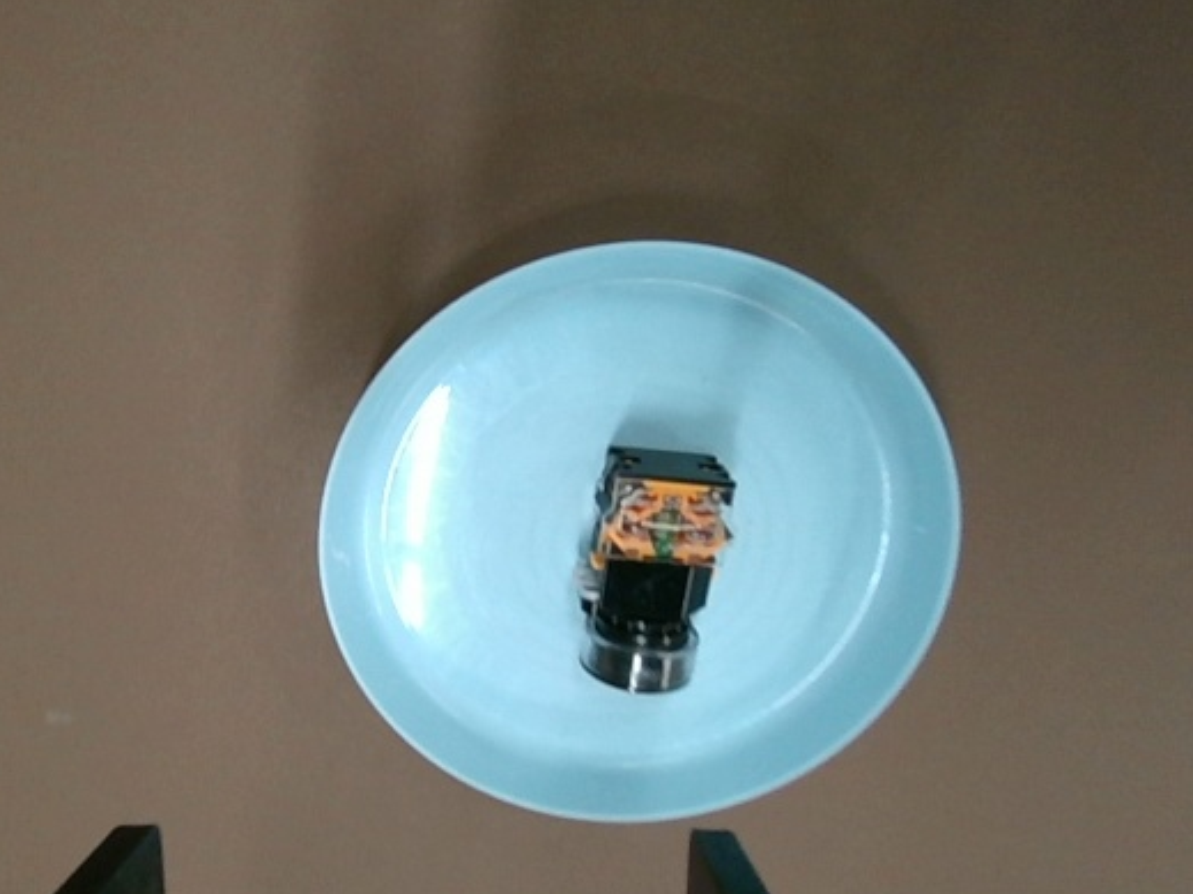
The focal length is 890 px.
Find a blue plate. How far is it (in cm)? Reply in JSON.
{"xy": [637, 343], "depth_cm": 24.5}
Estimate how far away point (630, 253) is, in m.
0.23
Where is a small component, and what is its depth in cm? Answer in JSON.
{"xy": [663, 532], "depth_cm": 24.1}
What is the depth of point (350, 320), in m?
0.25
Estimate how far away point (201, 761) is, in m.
0.32
